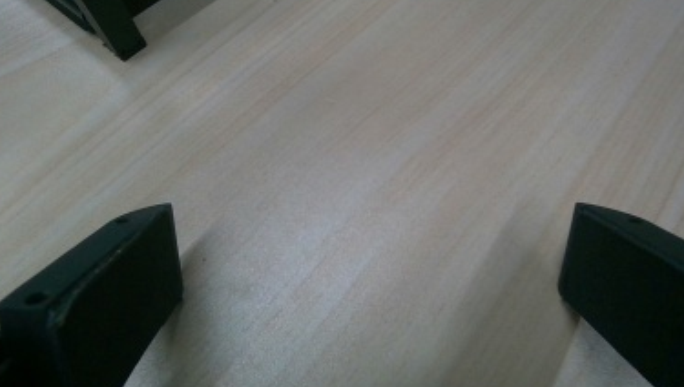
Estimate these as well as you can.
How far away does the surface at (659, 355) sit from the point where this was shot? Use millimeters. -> Roughly 73 millimeters.
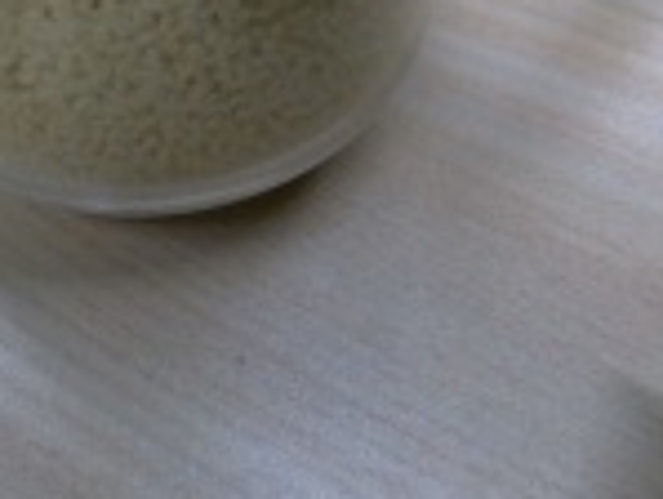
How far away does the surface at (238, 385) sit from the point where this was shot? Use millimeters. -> Roughly 115 millimeters.
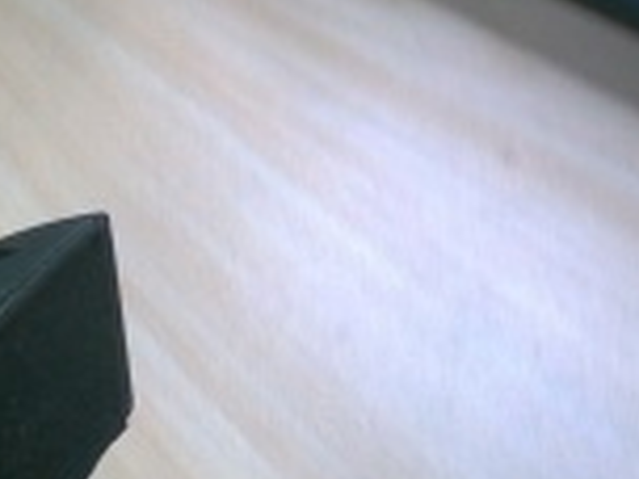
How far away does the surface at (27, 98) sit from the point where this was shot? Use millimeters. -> Roughly 241 millimeters.
